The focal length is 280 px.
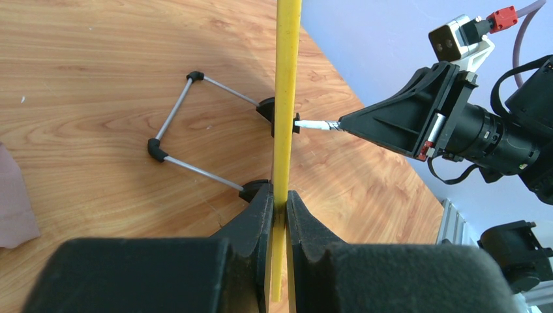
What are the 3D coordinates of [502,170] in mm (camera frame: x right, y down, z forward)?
(243, 12, 305)

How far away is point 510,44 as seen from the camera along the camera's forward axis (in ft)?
1.981

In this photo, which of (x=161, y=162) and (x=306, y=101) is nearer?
(x=161, y=162)

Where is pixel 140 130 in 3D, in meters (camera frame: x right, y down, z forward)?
(-0.137, -0.028, 0.272)

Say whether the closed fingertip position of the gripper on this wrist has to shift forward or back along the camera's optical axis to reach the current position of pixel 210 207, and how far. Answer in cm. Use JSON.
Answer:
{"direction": "forward", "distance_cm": 12.4}

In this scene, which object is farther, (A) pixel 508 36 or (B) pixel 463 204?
(B) pixel 463 204

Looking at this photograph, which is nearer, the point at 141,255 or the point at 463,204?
the point at 141,255

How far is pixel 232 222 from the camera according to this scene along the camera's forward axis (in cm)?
9.4

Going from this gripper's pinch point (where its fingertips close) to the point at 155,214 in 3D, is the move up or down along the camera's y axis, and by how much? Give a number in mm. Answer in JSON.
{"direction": "down", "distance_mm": 28}

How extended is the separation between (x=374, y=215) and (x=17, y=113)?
1.479ft

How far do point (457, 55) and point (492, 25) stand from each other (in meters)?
0.038

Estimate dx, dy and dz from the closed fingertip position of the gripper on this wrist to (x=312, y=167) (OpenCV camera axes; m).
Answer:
(0.048, -0.007, 0.277)

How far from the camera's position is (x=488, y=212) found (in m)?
0.713

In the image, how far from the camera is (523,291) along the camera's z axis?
395mm

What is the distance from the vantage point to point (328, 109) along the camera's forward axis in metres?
0.584

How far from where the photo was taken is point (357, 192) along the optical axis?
0.468m

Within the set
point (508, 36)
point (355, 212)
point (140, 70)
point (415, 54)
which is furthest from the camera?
point (415, 54)

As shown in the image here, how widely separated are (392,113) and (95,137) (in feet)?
0.924

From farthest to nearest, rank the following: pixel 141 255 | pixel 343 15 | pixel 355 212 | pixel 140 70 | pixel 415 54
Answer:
pixel 343 15 → pixel 415 54 → pixel 355 212 → pixel 140 70 → pixel 141 255

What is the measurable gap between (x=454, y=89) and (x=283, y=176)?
247mm

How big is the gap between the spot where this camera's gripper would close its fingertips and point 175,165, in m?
0.163

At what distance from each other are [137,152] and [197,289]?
25.8 centimetres

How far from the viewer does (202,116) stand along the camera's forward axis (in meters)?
0.337

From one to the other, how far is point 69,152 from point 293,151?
26.9 cm

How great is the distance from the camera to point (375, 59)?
76.5 cm

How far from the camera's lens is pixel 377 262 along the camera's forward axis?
3.2cm

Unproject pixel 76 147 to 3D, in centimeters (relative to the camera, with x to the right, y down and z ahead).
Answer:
(-16.5, -0.9, 22.5)
